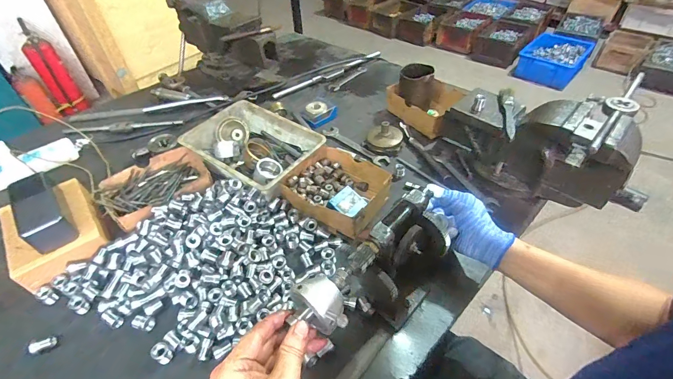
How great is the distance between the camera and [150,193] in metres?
0.622

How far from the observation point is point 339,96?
887 millimetres

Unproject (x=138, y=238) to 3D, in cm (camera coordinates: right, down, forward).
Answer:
(-31.5, 7.8, 54.5)

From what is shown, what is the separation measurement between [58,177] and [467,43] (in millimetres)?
2578

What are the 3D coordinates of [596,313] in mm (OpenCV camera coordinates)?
(307, 147, 405)

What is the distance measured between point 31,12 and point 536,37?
2933mm

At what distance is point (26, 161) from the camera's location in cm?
67.8

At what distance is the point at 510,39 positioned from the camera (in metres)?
2.377

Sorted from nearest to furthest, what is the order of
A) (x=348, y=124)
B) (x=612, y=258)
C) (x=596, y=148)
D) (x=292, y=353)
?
(x=292, y=353), (x=596, y=148), (x=348, y=124), (x=612, y=258)

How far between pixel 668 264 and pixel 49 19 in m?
2.976

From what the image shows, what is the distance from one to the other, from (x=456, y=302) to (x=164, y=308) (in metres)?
0.413

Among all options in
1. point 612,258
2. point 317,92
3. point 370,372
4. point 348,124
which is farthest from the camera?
point 612,258

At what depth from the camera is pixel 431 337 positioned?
1.490 ft

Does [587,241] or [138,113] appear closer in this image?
[138,113]

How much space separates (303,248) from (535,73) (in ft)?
7.437

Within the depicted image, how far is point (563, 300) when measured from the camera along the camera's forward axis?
0.424 meters

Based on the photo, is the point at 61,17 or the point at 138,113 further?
the point at 61,17

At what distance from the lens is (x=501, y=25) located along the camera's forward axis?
2.432m

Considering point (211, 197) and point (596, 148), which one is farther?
point (211, 197)

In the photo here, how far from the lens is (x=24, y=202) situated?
0.508 metres

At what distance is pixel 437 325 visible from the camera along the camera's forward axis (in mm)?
464

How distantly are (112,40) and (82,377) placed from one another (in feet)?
6.127

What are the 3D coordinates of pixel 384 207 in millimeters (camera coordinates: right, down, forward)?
(87, 33, 614)
